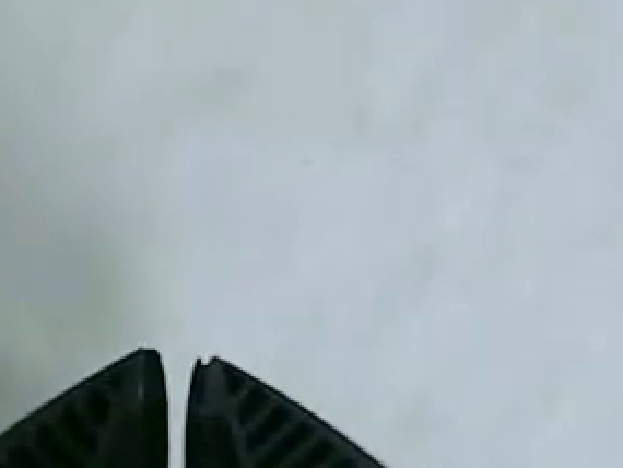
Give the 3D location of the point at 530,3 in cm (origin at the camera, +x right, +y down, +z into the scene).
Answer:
(3.8, -4.0, 17.9)

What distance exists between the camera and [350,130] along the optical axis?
0.166 metres

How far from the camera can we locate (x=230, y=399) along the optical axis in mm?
121

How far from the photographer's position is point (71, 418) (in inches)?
4.55

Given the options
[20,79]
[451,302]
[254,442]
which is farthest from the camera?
[451,302]

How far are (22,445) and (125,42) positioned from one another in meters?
0.067

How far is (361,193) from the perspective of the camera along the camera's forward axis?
6.57 inches

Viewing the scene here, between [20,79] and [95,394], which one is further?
[20,79]

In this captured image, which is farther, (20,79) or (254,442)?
(20,79)

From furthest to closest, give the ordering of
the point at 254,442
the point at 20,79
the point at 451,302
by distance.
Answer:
1. the point at 451,302
2. the point at 20,79
3. the point at 254,442

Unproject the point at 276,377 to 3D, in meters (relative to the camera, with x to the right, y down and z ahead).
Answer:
(-0.006, 0.023, 0.162)

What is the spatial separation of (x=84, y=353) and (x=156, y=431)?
3.0 centimetres

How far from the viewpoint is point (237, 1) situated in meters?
0.157

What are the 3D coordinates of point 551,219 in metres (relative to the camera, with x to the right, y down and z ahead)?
(0.043, -0.002, 0.183)

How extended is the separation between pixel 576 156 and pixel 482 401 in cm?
4.7

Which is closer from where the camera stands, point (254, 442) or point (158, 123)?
point (254, 442)

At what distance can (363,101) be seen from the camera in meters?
0.167

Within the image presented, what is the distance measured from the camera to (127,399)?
0.393 ft

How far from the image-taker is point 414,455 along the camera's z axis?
0.569ft

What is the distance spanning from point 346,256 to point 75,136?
0.161 feet

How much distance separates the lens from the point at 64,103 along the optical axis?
0.478 ft

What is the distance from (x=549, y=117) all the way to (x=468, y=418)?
0.055 metres

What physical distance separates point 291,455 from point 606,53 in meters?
0.110
